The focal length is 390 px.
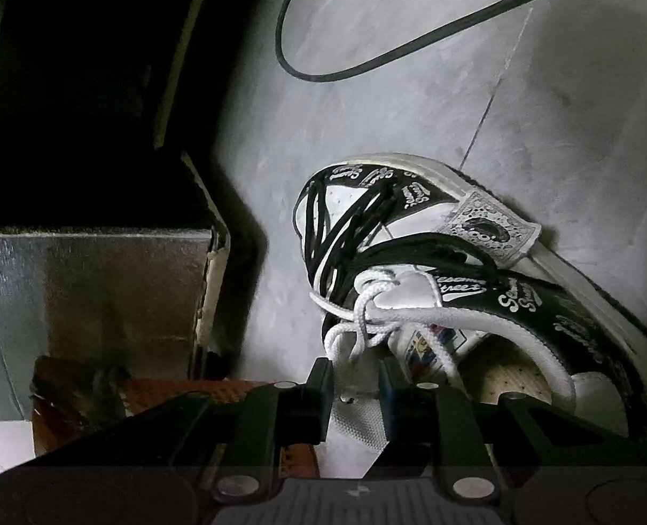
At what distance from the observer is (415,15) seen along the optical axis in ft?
0.881

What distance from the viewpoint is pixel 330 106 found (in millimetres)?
362

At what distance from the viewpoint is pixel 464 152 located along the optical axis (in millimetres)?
238

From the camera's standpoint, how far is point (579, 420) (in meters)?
0.068

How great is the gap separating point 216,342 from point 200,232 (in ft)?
0.818

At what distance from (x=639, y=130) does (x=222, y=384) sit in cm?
42.8

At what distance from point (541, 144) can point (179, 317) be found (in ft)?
1.350

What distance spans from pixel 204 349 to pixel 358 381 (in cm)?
37.3

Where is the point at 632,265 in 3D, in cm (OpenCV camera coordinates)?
(15.0, 0.0, 15.0)

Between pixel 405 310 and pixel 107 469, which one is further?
pixel 405 310

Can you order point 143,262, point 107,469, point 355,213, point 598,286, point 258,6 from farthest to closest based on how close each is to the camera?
1. point 258,6
2. point 143,262
3. point 355,213
4. point 598,286
5. point 107,469

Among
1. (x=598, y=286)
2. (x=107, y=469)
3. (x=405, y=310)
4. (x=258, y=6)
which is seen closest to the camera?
(x=107, y=469)

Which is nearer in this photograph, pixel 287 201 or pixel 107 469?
pixel 107 469

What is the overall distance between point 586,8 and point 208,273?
0.421 metres

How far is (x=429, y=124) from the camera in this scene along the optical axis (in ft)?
0.859

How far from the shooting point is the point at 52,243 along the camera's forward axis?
1.051 ft

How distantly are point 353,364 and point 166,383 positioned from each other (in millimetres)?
293

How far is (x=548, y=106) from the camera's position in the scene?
7.35 inches

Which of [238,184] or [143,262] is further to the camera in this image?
[238,184]

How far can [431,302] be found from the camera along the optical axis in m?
0.132

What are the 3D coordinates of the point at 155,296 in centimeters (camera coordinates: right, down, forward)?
(-19.0, 3.7, 41.7)

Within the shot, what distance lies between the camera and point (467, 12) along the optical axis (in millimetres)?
227

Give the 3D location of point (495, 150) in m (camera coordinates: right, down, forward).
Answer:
(0.103, -0.069, 0.218)
